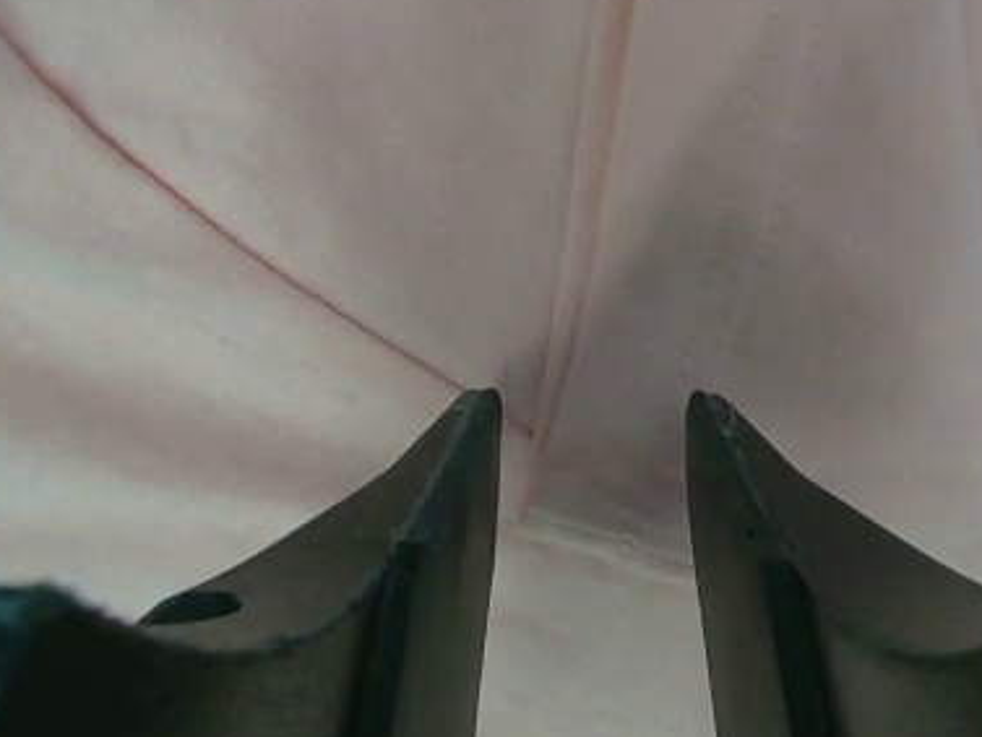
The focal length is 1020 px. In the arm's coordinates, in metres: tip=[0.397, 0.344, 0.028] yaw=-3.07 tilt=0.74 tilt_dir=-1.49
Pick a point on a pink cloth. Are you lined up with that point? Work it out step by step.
Pink cloth: at (884, 45)
Going straight down, the gripper lands at: (590, 403)
Error right in the image ≈ 0.044 m
Error up in the image ≈ 0.054 m
Image right, in the arm's axes = (cos(yaw), sin(yaw)) = (cos(-3.07), sin(-3.07)) = (-0.997, -0.072)
Image up, in the arm's axes = (-sin(yaw), cos(yaw)) = (0.072, -0.997)
Move = error right * image right + error up * image up = 0.044 * (-0.997, -0.072) + 0.054 * (0.072, -0.997) = (-0.040, -0.057) m
Target = tip + move = (0.397, 0.344) + (-0.040, -0.057) = (0.357, 0.287) m
Length of the move = sqrt((-0.040)^2 + (-0.057)^2) = 0.070 m
Lined up (within 0.02 m)? 0.070 >= 0.02, so no
